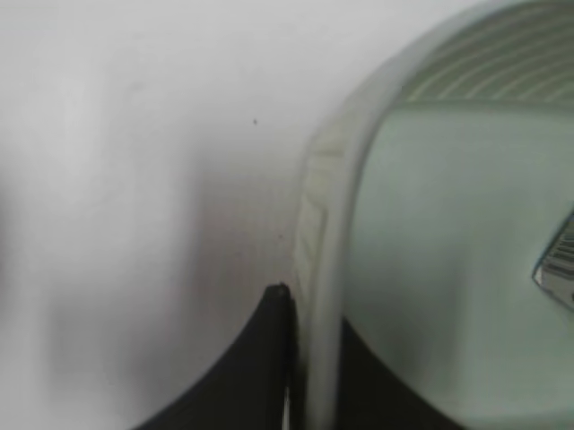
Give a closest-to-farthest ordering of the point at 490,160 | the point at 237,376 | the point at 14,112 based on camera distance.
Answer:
the point at 237,376 → the point at 14,112 → the point at 490,160

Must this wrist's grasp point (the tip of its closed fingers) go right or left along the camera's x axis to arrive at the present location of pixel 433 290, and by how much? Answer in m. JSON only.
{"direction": "right", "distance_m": 0.055}

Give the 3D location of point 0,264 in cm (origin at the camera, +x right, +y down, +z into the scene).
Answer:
(-9.5, 2.0, 14.5)

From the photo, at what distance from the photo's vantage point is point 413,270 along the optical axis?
0.571 feet

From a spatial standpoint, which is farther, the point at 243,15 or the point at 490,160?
the point at 490,160

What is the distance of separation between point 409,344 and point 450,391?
29mm

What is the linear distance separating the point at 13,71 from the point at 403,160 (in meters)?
0.135

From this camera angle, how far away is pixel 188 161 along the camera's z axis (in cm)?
15.1

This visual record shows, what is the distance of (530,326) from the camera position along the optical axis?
0.605 feet

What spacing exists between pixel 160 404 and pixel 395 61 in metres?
0.150

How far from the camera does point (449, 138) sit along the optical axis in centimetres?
16.9

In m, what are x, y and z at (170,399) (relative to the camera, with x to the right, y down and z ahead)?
(-0.043, 0.071, 0.160)

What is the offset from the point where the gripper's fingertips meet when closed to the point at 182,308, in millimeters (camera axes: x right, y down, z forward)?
(-40, 5, 37)

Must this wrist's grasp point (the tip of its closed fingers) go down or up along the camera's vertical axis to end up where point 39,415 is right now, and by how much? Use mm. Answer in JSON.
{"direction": "down", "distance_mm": 41}

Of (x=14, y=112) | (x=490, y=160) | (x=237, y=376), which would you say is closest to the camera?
(x=237, y=376)

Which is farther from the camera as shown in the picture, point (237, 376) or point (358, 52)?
point (358, 52)

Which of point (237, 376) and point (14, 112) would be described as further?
point (14, 112)

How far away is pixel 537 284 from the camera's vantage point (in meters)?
0.182

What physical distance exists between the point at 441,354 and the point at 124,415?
0.407 feet

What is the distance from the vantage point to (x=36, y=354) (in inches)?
5.93

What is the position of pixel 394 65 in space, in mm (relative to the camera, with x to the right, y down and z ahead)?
(38, -49, 159)

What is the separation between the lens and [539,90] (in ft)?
0.558

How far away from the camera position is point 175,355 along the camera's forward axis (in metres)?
0.158

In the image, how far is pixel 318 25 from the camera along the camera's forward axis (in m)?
0.152

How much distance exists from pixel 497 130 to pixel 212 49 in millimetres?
111

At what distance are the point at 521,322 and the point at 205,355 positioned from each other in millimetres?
128

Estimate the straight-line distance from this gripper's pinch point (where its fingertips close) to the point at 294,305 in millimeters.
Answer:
15
